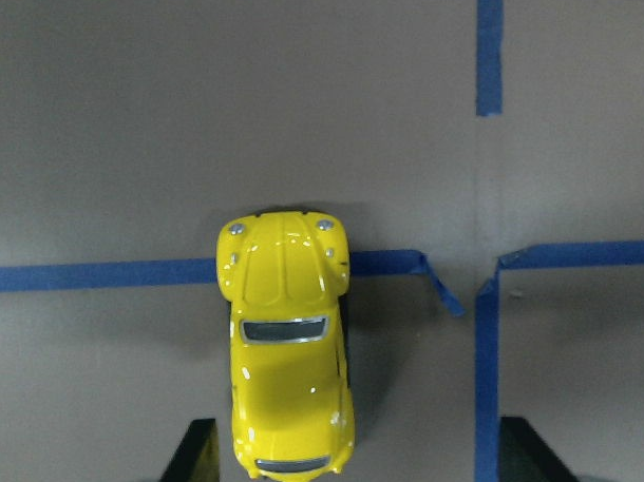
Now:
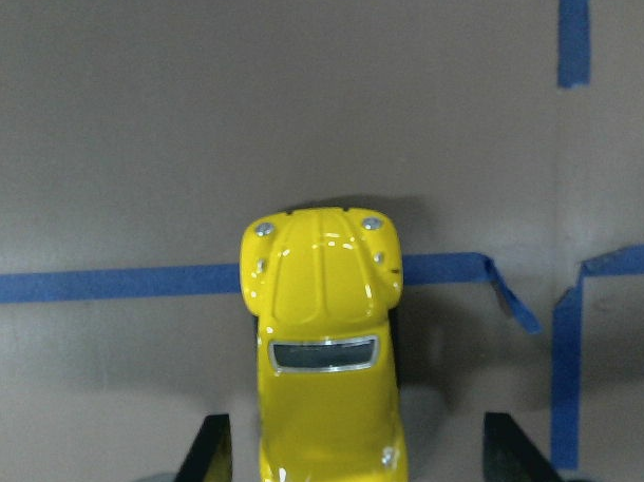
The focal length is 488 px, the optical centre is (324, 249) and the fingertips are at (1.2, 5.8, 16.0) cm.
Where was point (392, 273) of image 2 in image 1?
[341, 265]
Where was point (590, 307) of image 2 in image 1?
[505, 295]
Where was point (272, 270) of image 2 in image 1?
[243, 263]
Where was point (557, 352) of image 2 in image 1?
[479, 332]
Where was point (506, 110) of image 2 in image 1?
[435, 133]
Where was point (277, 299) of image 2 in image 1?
[246, 286]
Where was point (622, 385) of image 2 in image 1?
[533, 360]
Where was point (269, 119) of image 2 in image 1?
[241, 136]
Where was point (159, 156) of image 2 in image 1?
[148, 166]
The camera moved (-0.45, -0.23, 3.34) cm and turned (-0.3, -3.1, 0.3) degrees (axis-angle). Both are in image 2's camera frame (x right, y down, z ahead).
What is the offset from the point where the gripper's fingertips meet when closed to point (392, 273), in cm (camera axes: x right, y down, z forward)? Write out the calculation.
Same point in image 1: (341, 265)
Lens distortion: small
Without the rotation = (341, 265) rotated by (0.3, 3.1, -0.3) degrees = (368, 262)
Shift in x = 368 - 392 = -24 px
Pixels from centre = 368 - 324 = 44 px
Depth = (focal length * move right - pixels from centre * move ahead) / shift = (488 * (-0.45) - 44 * 3.34) / (-24) = (-219.6 - 146.96) / (-24) = -366.56 / (-24) = 15.3 cm
Right of the camera = (x - centre x) * depth / focal length = (392 - 324) * 15.3 / 488 = 2.1 cm
Down from the camera = (y - centre y) * depth / focal length = (273 - 249) * 15.3 / 488 = 0.8 cm
From the fingertips = (right, down, depth) - fingertips = (2.1, 0.8, 15.3) - (1.2, 5.8, 16.0) = (0.9, -5.0, -0.7) cm
Would the fingertips close on that exact spot? no
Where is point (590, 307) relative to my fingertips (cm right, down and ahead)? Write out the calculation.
Same point in image 1: (505, 295)
Lens distortion: small
Without the rotation = (505, 295) rotated by (0.3, 3.1, -0.3) degrees = (536, 292)
Shift in x = 536 - 590 = -54 px
Pixels from centre = 536 - 324 = 212 px
Depth = (focal length * move right - pixels from centre * move ahead) / shift = (488 * (-0.45) - 212 * 3.34) / (-54) = (-219.6 - 708.08) / (-54) = -927.68 / (-54) = 17.2 cm
Right of the camera = (x - centre x) * depth / focal length = (590 - 324) * 17.2 / 488 = 9.4 cm
Down from the camera = (y - centre y) * depth / focal length = (307 - 249) * 17.2 / 488 = 2.0 cm
From the fingertips = (right, down, depth) - fingertips = (9.4, 2.0, 17.2) - (1.2, 5.8, 16.0) = (8.2, -3.8, 1.2) cm
Would the fingertips close on that exact spot? no
